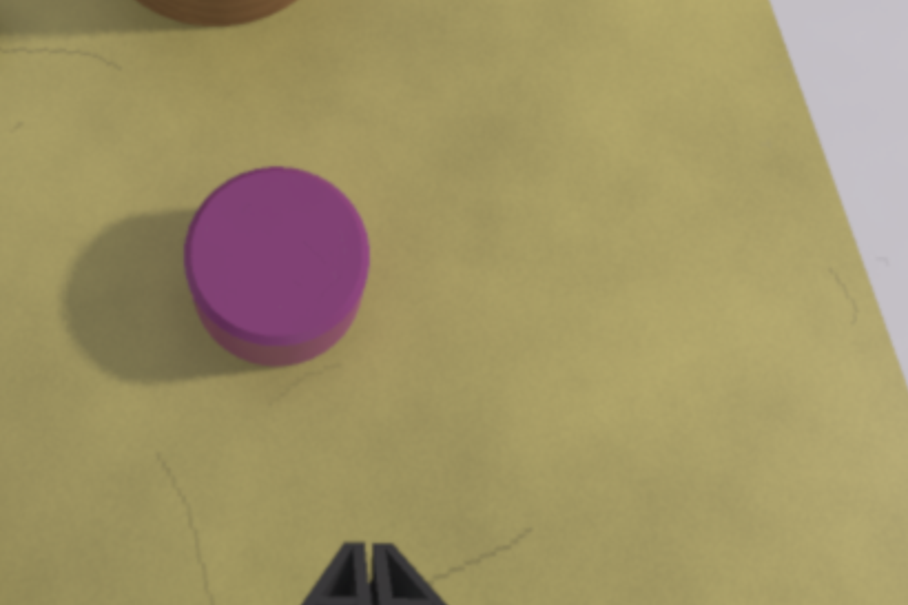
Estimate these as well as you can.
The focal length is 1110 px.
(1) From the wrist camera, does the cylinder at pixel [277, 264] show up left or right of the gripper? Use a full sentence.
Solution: Compared with the jaws, the cylinder at pixel [277, 264] is off to the left.
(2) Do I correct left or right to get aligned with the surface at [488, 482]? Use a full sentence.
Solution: To bring the tool in line with the surface at [488, 482], nudge it right.
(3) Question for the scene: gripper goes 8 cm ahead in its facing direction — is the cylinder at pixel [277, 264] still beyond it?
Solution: nope
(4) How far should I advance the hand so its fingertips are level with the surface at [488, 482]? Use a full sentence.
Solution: Depth-wise, along the approach, the surface at [488, 482] lies in front of the fingers by 5.7 cm.
